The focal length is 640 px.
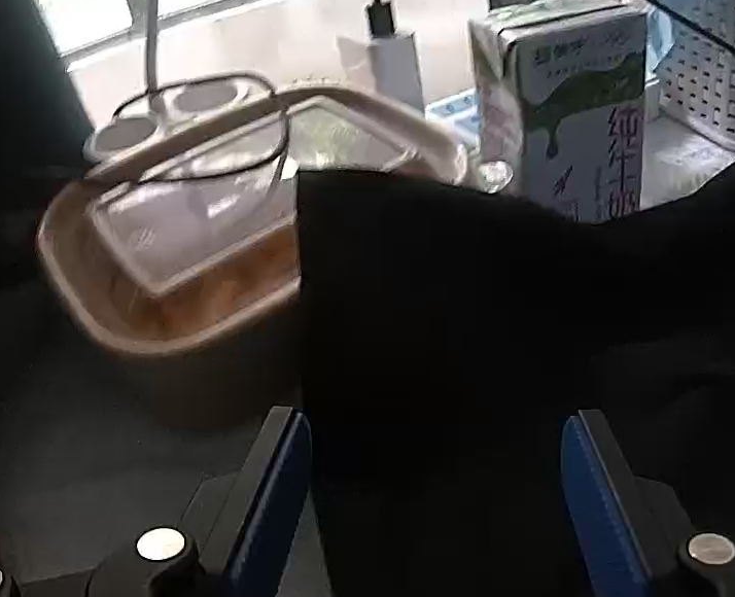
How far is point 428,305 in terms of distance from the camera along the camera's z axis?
0.656 feet

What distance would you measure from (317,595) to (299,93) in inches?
8.37

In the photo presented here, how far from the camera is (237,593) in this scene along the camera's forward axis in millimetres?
76

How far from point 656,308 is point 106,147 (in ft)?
0.795

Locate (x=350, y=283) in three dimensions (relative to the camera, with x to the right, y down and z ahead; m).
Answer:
(-0.005, -0.005, 0.197)

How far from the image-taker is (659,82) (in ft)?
1.113

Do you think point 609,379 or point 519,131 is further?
point 519,131

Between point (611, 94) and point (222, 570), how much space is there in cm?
22.8

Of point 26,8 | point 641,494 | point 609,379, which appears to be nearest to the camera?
point 641,494

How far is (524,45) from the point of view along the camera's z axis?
0.688 feet

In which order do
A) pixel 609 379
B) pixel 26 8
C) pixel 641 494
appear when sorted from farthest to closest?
1. pixel 26 8
2. pixel 609 379
3. pixel 641 494

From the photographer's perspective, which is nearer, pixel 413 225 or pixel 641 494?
pixel 641 494

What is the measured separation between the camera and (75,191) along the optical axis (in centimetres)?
23.4

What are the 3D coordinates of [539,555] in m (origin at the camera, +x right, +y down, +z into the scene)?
(0.045, 0.070, 0.158)

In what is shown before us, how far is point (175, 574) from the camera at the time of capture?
7.6cm

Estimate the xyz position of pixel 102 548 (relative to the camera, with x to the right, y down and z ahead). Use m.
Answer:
(-0.094, 0.087, 0.196)

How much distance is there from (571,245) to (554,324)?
0.029 meters

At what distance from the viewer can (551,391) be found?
19.6cm

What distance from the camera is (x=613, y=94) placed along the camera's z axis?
23.3 centimetres

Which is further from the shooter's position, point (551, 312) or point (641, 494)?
point (551, 312)

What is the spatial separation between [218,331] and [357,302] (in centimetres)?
4.4

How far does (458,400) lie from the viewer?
0.194 meters

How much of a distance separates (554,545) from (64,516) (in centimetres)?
17.1
